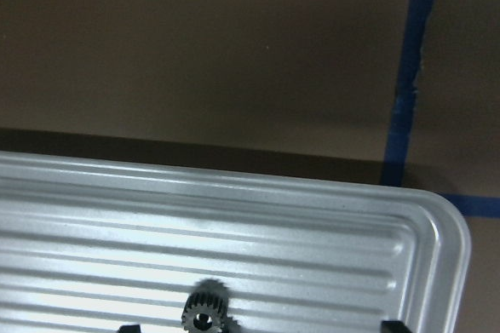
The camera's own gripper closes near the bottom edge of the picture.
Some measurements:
Along the tool axis, the gear near (204,315) sits beyond the tool tip by 39 millimetres.
Centering the tool tip on the gear near (204,315) calls for a sideways translation of 25 millimetres to the left.
